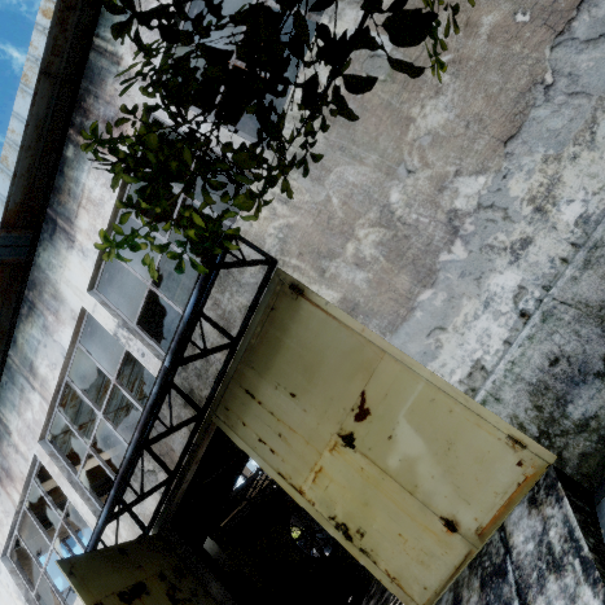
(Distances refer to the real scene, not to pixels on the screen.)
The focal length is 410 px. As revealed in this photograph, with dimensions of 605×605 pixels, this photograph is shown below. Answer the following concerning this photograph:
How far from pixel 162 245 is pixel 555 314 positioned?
4044 millimetres

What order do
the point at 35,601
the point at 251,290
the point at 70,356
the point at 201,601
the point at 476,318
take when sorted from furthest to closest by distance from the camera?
the point at 35,601, the point at 70,356, the point at 201,601, the point at 251,290, the point at 476,318

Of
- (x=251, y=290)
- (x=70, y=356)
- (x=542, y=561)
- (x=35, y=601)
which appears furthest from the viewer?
(x=35, y=601)

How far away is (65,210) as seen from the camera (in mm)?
8202

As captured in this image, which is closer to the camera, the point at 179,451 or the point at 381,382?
the point at 381,382

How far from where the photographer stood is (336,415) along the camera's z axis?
585cm

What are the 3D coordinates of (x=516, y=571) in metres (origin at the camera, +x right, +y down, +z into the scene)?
(2.09, 2.62, 4.39)

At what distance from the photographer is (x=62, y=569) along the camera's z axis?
536cm

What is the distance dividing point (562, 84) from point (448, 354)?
3.11m

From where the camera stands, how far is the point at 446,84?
4.60 metres

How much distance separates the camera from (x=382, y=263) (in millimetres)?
5258

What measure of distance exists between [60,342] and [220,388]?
438 cm

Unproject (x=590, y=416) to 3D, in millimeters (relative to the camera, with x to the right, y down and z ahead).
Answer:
(2958, 1151, 4476)

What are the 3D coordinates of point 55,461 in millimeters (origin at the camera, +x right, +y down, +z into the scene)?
(-5527, 3515, 9469)

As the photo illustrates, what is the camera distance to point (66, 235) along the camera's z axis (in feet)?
27.1

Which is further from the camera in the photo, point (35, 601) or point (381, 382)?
point (35, 601)

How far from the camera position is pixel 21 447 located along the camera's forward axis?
10.0 m

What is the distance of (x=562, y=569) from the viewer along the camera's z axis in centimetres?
382

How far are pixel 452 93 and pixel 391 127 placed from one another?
0.76m

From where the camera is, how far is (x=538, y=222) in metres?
4.40

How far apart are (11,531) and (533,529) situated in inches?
476

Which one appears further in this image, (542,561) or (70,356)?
(70,356)

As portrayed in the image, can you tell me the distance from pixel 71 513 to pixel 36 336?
25.2 feet
